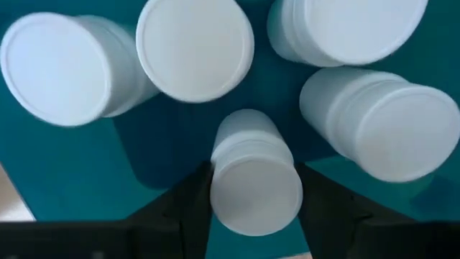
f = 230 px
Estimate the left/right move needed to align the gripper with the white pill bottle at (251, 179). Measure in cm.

Left by 0.3 centimetres.

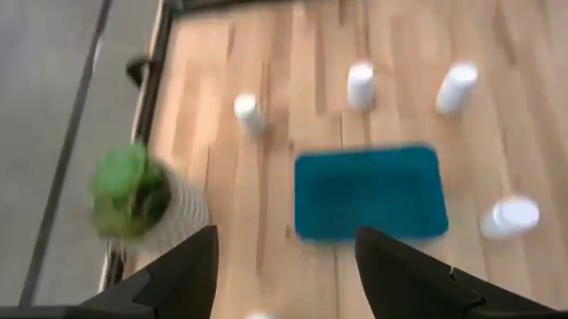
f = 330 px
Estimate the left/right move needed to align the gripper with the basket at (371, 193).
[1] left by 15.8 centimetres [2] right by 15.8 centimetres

[2] right by 15.8 centimetres

